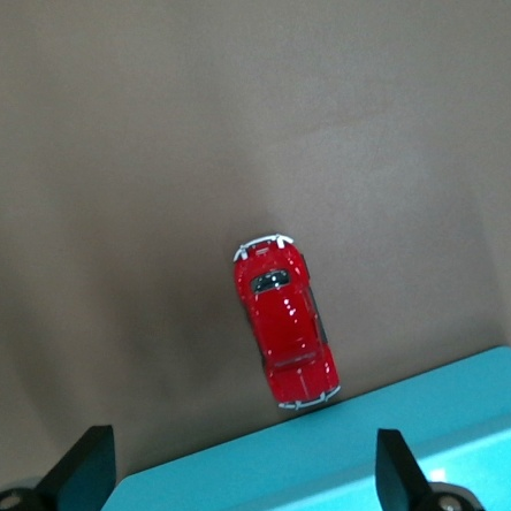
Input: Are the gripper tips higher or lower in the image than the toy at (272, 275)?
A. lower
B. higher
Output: A
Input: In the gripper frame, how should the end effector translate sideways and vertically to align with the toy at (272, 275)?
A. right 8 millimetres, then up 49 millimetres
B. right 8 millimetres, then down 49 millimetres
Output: A
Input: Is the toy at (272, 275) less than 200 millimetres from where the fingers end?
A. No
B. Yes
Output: B
